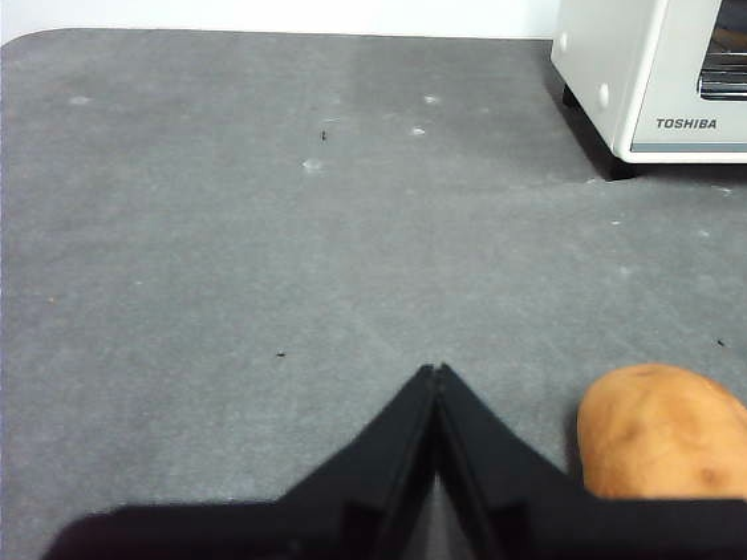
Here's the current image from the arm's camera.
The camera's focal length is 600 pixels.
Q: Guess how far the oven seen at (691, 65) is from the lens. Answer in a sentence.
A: The depth is 37.5 centimetres.
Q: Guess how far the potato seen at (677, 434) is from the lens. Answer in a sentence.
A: The depth is 18.5 centimetres.
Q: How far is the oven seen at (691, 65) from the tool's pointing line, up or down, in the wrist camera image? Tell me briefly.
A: Should be 5.5 centimetres up.
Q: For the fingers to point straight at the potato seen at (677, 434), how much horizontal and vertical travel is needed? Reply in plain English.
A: 7.3 centimetres to the right and 4.3 centimetres down to line up with the potato seen at (677, 434).
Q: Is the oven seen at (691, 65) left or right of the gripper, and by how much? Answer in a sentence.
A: It comes to 15.8 centimetres to the right.
